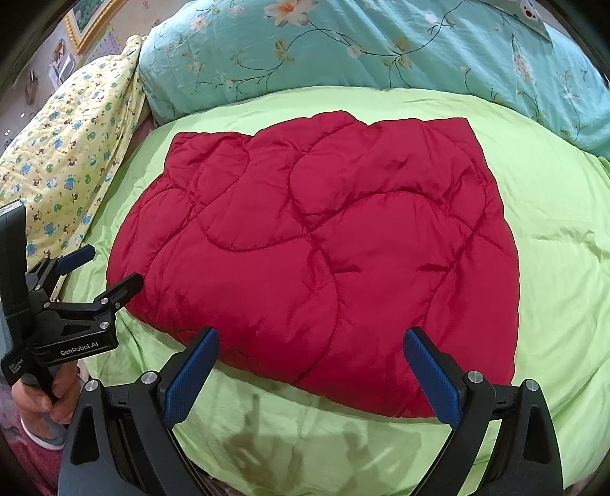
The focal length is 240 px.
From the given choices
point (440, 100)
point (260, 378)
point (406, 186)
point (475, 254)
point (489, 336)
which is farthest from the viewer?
point (440, 100)

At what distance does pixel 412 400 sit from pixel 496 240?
14.2cm

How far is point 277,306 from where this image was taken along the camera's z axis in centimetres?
16.1

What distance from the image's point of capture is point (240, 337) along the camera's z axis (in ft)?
0.529

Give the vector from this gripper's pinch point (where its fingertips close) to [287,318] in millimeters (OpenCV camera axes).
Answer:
(-16, 3, 27)

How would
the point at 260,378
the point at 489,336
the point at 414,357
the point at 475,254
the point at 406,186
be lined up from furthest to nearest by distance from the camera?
1. the point at 260,378
2. the point at 406,186
3. the point at 475,254
4. the point at 489,336
5. the point at 414,357

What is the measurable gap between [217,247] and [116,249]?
0.668 ft

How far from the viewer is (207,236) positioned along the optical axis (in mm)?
206

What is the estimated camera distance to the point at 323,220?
18.7cm

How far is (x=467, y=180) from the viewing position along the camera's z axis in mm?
178

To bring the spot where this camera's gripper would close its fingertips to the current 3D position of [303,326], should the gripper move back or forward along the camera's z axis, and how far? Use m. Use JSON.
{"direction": "forward", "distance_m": 0.024}

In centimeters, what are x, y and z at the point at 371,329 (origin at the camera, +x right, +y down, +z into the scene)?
(4.1, 4.5, 14.5)

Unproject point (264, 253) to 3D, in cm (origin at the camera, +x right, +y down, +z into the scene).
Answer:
(-3.5, -0.6, 18.2)

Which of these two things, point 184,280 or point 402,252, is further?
point 184,280

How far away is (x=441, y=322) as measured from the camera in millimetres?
141

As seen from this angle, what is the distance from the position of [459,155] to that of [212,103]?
665mm

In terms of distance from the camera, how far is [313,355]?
0.487ft

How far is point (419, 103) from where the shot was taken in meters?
0.363

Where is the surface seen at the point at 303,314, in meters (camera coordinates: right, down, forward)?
(-0.004, 0.036, 0.157)

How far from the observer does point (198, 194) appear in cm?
23.9

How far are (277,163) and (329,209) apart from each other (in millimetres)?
86

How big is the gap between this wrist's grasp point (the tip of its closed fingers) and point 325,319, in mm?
26

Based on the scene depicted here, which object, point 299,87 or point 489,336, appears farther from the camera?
point 299,87

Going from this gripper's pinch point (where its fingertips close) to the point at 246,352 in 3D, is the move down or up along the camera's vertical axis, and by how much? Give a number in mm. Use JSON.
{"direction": "down", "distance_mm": 32}

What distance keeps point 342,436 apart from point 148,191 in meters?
0.403

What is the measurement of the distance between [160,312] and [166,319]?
11mm

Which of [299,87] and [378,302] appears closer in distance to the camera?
[378,302]
